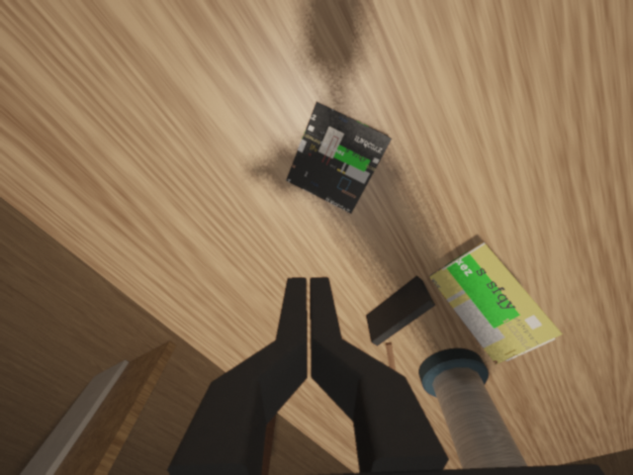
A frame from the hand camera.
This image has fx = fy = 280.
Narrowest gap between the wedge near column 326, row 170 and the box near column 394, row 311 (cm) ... 12 cm
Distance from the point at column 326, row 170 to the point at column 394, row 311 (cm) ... 17 cm
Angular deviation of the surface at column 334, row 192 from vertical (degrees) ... 77 degrees
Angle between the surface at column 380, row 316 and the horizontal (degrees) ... 90 degrees
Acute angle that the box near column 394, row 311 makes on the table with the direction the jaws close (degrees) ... 50 degrees
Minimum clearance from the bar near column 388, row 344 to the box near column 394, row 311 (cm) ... 5 cm
